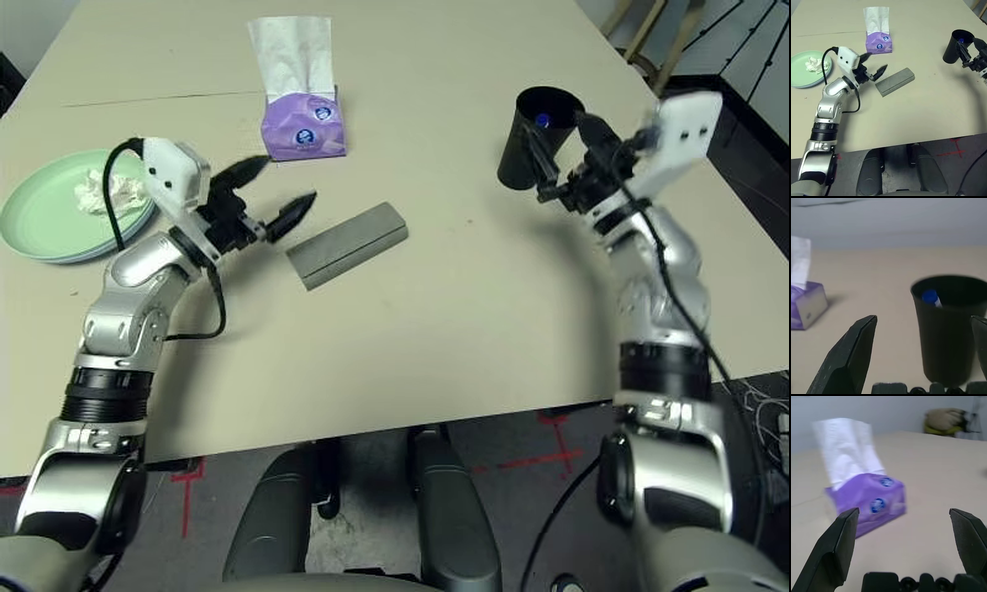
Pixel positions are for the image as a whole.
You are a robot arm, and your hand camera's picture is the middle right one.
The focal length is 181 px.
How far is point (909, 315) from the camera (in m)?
0.368
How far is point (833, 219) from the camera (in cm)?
133.7
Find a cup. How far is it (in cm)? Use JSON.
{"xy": [953, 330], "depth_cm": 17.0}
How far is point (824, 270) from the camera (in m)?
0.699
